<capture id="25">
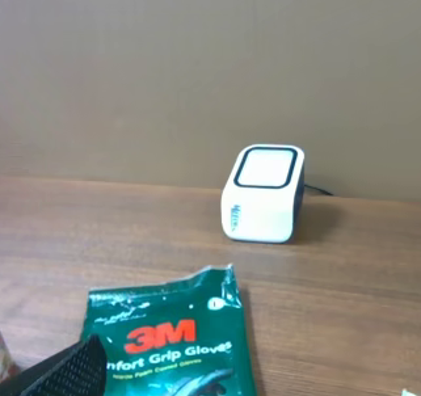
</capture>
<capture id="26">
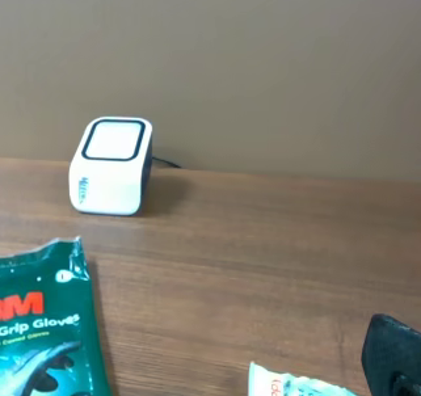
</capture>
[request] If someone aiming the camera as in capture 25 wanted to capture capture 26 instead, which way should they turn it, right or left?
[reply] right
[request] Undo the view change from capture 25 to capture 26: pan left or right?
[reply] left
